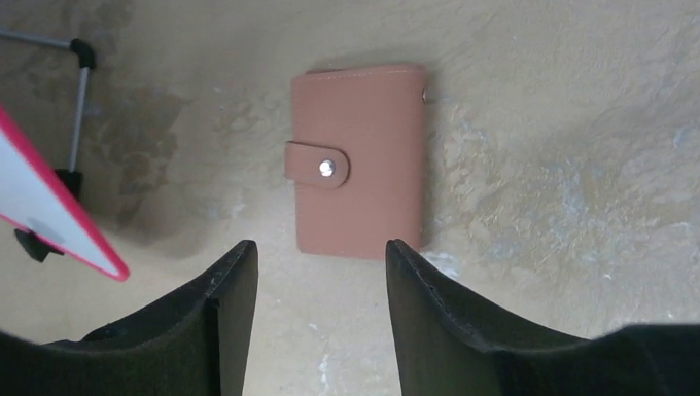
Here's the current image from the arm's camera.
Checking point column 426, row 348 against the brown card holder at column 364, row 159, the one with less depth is point column 426, row 348.
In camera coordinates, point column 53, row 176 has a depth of 20.7 centimeters.
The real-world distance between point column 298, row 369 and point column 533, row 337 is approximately 24.8 centimeters.
